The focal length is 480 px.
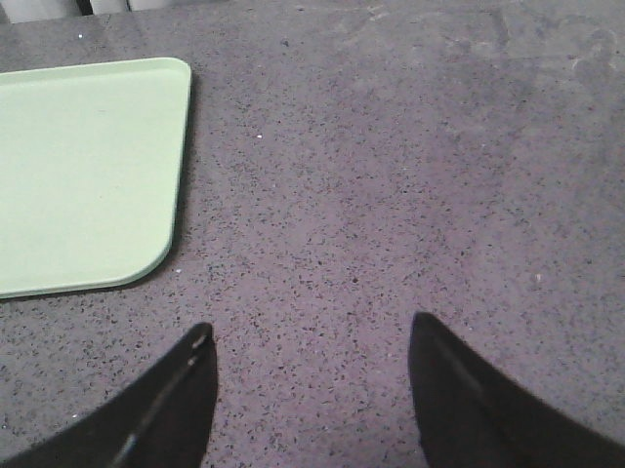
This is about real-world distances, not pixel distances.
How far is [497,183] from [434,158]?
2.02 inches

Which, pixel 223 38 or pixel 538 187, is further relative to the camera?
pixel 223 38

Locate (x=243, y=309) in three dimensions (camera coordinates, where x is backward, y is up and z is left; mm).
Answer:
(-300, -54, 41)

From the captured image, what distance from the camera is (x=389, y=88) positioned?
44.5cm

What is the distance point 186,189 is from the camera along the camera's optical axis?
0.372 meters

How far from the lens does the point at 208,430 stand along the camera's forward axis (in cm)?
10.3

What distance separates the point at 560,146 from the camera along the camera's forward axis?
0.380 m

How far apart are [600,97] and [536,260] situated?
19.9 centimetres

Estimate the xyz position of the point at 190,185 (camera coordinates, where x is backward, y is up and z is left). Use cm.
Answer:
(-37.5, 2.9, 9.2)

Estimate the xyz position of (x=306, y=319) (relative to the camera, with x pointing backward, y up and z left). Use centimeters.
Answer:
(-29.3, -5.9, 0.2)

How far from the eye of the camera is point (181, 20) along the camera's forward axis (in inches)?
21.85

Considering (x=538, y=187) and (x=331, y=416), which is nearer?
(x=331, y=416)

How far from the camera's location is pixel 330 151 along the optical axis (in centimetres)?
39.2

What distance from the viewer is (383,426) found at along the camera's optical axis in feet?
0.821

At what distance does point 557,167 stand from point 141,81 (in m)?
0.379

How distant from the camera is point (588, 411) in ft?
0.818

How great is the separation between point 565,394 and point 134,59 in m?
0.456

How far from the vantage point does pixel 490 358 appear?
0.889ft

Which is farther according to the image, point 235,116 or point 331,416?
point 235,116

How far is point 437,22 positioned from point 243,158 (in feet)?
0.913

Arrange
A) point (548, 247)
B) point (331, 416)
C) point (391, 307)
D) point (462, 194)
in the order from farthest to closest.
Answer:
point (462, 194) > point (548, 247) > point (391, 307) > point (331, 416)

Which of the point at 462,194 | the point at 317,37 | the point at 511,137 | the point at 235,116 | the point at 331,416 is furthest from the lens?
the point at 317,37

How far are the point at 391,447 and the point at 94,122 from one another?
362mm
